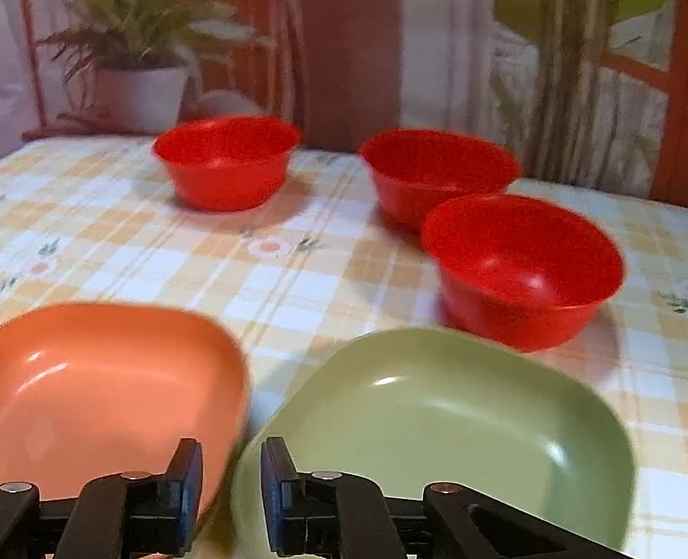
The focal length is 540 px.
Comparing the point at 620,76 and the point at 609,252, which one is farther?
the point at 620,76

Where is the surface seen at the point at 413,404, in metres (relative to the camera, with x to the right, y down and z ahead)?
(0.034, 0.058, 0.257)

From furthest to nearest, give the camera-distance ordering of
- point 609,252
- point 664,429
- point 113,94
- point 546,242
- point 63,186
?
point 113,94 > point 63,186 > point 546,242 > point 609,252 > point 664,429

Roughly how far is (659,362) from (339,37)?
45.0cm

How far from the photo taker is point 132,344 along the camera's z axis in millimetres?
272

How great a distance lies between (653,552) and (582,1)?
1.571ft

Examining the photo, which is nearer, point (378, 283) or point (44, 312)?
point (44, 312)

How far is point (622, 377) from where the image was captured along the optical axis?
281 millimetres

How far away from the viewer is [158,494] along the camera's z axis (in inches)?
3.51

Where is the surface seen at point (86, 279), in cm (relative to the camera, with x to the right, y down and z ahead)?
(-17.8, -0.2, 35.3)

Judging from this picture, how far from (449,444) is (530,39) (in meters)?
0.434

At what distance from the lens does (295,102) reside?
619mm

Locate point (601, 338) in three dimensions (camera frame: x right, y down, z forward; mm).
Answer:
(159, 32, 309)

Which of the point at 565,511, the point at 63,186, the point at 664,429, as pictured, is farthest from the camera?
the point at 63,186

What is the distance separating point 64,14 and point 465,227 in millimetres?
608

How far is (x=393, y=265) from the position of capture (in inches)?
14.45

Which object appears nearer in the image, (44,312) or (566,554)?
(566,554)

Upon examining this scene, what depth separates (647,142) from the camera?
1.662 ft

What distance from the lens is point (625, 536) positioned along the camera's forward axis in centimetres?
16.9

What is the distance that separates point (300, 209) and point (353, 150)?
0.231 metres

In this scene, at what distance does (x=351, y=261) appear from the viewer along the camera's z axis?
0.369m

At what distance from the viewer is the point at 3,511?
6.6 cm

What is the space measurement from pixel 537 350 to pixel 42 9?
72.9cm
